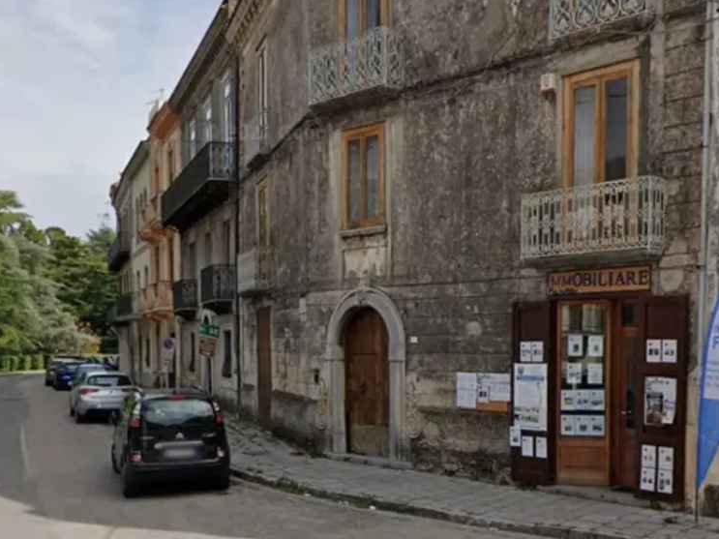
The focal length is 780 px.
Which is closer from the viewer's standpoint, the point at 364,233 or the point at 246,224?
the point at 364,233

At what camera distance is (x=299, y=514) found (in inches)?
407

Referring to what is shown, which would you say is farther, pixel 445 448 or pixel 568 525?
pixel 445 448

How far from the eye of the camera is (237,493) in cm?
1199

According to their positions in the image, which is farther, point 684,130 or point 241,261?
point 241,261

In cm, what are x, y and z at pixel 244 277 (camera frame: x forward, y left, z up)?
(1948, 287, -19)

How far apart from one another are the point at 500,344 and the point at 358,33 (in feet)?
20.7

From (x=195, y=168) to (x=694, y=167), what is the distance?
17302 mm

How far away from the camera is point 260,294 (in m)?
18.7

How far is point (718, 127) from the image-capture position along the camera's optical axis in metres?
9.44

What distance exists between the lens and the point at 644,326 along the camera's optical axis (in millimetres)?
10081

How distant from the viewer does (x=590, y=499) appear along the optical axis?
10.4 metres

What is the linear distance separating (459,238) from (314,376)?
4517mm

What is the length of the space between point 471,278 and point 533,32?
3768mm

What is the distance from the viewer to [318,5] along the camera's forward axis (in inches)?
589

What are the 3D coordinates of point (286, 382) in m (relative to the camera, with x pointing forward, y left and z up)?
(16.92, 1.57, -2.45)

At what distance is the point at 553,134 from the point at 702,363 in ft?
12.6

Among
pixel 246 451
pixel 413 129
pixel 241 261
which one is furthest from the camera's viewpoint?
pixel 241 261

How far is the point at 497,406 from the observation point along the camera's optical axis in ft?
38.6

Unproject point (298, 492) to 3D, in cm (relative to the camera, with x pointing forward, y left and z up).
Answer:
(1185, 92, -337)

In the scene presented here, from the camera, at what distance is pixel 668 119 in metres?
9.89

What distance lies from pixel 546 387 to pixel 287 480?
170 inches

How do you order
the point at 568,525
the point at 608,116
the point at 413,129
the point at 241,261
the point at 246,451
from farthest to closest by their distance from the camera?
the point at 241,261, the point at 246,451, the point at 413,129, the point at 608,116, the point at 568,525
